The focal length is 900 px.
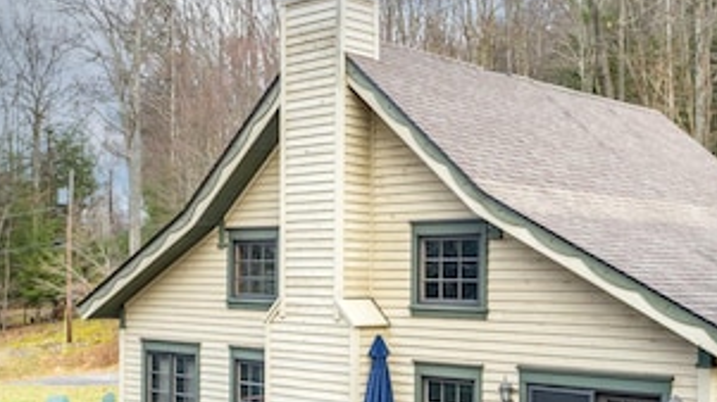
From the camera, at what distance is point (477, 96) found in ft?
39.3

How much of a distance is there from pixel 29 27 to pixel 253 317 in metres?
30.9

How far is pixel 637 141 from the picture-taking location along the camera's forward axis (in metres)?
14.0

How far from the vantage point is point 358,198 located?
35.4 ft

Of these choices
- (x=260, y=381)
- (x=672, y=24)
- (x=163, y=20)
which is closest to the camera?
(x=260, y=381)

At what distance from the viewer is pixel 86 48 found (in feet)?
114

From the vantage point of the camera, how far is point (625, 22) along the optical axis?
93.9 ft

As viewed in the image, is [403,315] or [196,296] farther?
[196,296]

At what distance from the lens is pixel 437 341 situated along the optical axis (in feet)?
32.8

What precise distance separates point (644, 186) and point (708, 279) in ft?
10.8

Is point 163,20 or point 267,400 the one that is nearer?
point 267,400

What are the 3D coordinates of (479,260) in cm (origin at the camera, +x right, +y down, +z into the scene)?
(133, 65, 969)

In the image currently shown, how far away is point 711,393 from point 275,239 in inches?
245

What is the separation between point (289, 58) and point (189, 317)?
4186mm

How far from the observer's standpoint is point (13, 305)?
46.4m

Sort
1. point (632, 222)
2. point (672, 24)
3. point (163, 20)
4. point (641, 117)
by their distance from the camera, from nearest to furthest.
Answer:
point (632, 222) < point (641, 117) < point (672, 24) < point (163, 20)

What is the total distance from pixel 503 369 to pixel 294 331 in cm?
291

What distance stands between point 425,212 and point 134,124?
24.8 m

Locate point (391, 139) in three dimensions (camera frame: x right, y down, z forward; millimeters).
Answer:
(411, -723, 10753)

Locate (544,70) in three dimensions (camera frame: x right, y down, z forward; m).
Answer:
(6.80, -4.75, 32.75)

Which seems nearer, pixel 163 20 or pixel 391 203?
pixel 391 203

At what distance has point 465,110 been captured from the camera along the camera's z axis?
36.7 feet

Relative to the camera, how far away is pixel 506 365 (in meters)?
9.28
